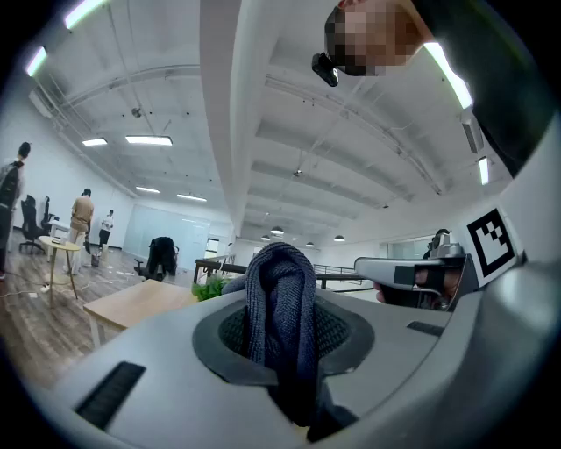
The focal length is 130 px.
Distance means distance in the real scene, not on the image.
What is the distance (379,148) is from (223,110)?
3.113 metres

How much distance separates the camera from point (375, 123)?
5.627ft

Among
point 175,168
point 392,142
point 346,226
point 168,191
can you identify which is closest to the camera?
point 392,142

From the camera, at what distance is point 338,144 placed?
97.03 inches

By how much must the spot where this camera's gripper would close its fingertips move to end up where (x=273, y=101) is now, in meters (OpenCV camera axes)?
(-0.112, -2.136, 1.658)

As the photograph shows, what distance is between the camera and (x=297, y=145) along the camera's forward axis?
254.3 centimetres

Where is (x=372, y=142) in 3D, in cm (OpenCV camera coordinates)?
(196.3, -171.3, 217.8)

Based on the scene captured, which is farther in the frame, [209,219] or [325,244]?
[325,244]

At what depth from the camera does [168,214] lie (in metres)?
4.522

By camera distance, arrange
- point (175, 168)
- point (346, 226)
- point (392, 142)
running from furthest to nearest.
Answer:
point (346, 226) > point (175, 168) > point (392, 142)

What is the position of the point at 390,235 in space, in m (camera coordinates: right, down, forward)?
(4.418, 0.451, 4.357)

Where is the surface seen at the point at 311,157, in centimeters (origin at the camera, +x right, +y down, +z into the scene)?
(80.1, -165.4, 303.1)

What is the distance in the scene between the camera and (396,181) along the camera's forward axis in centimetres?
308.0

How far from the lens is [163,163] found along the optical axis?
3.372m

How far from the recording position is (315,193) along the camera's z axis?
4500mm

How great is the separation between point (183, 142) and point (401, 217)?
7.586 metres

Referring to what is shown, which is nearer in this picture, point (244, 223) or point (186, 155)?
point (186, 155)

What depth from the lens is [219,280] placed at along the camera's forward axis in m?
0.696

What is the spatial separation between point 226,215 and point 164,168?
119.34 inches

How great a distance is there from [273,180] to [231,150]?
9.745 ft

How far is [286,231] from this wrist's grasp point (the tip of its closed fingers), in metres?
6.415

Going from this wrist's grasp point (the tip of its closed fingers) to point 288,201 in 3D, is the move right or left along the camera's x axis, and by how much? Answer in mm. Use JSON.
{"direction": "right", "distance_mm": 356}

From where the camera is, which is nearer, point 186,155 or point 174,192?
point 186,155

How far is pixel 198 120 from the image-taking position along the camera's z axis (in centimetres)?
209.8

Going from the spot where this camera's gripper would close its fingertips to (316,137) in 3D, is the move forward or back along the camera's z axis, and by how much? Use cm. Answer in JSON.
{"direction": "forward", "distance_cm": 231.7}

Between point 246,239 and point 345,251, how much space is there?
4.700 m

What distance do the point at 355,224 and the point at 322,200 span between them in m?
2.175
